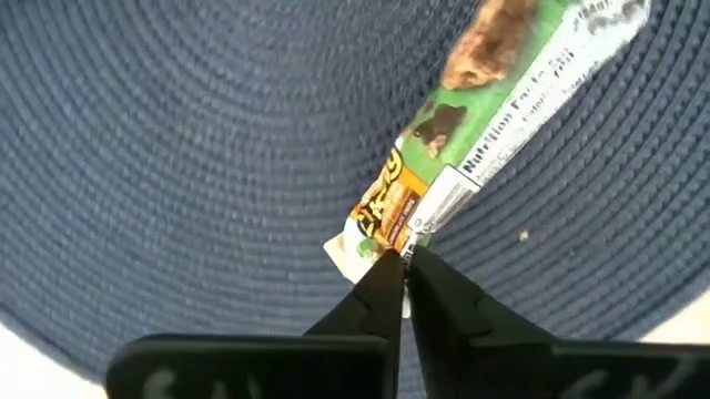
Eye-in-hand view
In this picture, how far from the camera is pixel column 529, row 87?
91 millimeters.
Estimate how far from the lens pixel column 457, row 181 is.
99 millimeters.
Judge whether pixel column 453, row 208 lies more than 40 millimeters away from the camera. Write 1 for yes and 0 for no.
1
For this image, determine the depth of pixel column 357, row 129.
126 millimeters.
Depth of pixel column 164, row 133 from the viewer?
132 millimeters.
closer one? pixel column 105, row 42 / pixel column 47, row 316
Pixel column 105, row 42.
